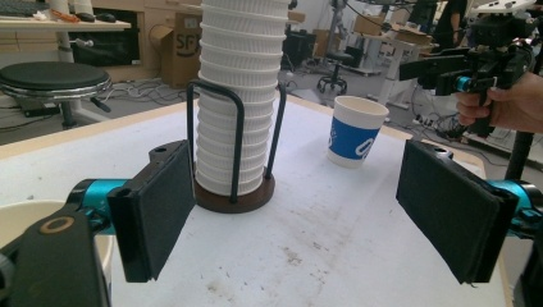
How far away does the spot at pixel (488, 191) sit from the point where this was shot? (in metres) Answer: 0.065
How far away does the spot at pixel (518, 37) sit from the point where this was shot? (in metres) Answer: 0.317
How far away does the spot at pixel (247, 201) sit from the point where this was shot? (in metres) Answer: 0.298
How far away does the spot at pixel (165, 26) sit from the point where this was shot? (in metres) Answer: 2.494
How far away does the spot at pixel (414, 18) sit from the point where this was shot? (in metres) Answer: 2.685
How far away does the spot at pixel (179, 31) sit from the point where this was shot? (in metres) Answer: 2.366
